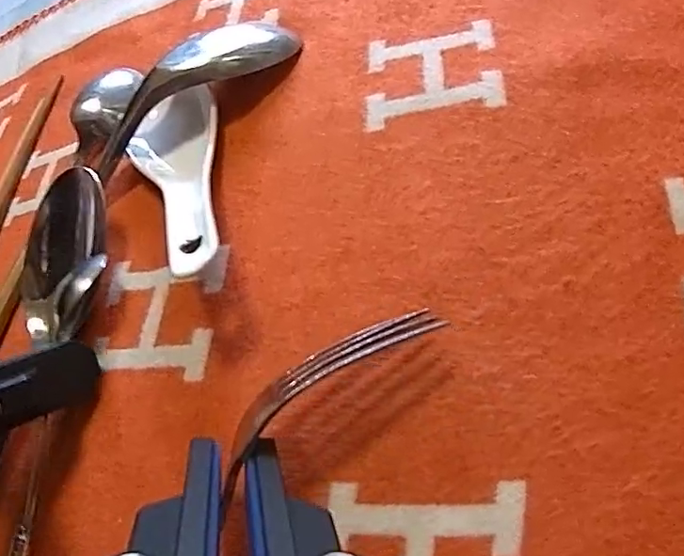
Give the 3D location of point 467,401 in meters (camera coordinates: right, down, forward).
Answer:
(0.029, 0.027, 0.128)

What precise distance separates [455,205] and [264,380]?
0.226ft

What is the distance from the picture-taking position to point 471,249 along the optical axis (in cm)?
14.5

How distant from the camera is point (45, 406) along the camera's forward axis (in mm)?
145

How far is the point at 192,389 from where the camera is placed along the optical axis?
0.154 m

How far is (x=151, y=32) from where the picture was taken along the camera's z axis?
0.260m

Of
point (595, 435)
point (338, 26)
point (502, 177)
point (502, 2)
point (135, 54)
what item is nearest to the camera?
point (595, 435)

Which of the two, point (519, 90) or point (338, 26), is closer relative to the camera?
point (519, 90)

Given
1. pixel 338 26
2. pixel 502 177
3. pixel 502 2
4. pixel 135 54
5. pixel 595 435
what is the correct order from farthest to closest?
pixel 135 54 > pixel 338 26 > pixel 502 2 > pixel 502 177 > pixel 595 435

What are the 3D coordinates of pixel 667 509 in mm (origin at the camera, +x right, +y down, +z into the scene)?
(71, 46, 100)

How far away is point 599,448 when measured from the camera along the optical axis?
0.368 ft

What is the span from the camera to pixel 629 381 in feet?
0.382

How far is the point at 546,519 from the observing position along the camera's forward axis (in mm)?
109

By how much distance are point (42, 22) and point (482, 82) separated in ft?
1.057

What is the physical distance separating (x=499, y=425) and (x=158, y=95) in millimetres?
156

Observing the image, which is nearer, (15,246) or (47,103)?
(15,246)

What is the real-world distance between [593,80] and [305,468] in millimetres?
138

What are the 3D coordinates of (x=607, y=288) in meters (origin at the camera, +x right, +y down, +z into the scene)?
(0.064, 0.002, 0.128)

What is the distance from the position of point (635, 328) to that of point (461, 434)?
0.048 meters

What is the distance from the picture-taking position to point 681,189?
0.131 m

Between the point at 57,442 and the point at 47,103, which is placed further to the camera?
the point at 47,103

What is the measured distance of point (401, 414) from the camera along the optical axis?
131mm

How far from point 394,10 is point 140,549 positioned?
0.641ft
